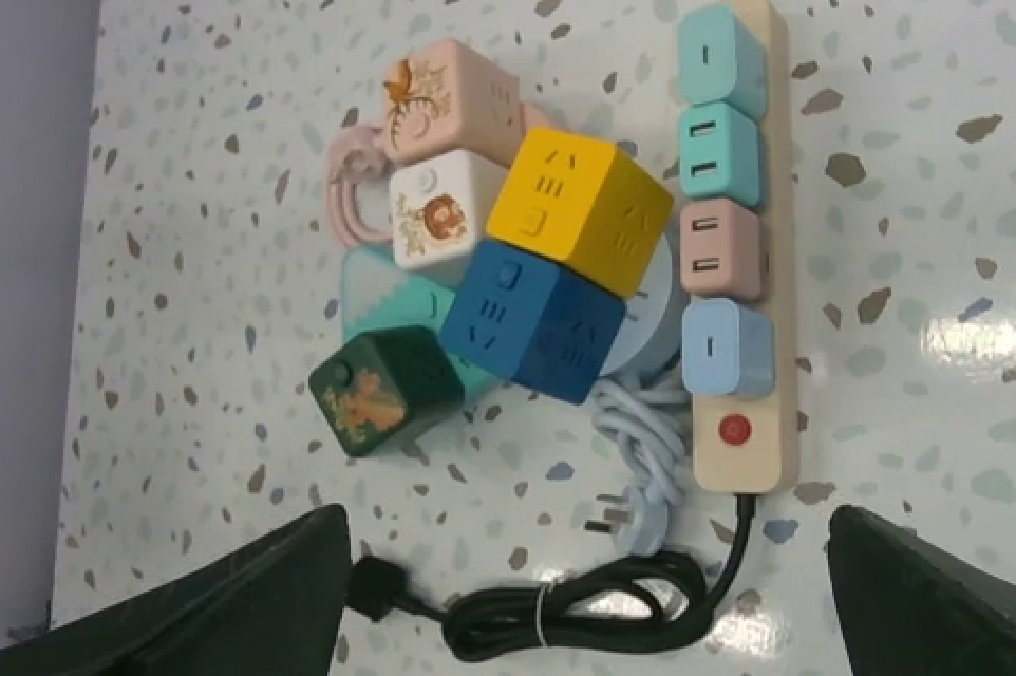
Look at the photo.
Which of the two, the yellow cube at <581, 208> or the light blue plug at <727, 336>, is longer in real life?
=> yellow cube
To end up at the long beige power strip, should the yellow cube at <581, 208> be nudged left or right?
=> right
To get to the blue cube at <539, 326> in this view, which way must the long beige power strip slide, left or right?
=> left
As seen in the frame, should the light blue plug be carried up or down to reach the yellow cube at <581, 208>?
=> up
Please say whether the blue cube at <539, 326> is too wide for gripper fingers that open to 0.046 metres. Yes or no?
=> yes
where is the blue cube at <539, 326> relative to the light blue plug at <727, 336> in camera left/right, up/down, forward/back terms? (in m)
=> left: 0.084, up: 0.007, forward: 0.021
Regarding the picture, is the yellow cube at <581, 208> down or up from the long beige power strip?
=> up
